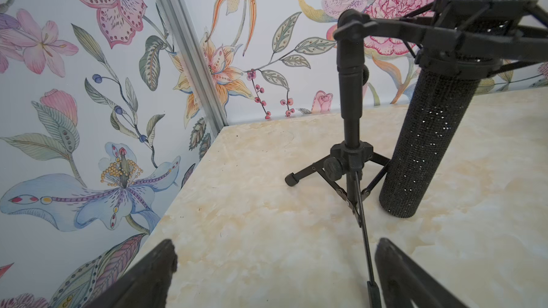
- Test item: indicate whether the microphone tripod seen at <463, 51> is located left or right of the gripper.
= right
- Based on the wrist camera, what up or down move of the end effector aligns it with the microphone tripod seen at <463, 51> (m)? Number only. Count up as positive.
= +0.075
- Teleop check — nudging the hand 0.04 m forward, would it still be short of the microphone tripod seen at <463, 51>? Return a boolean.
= true
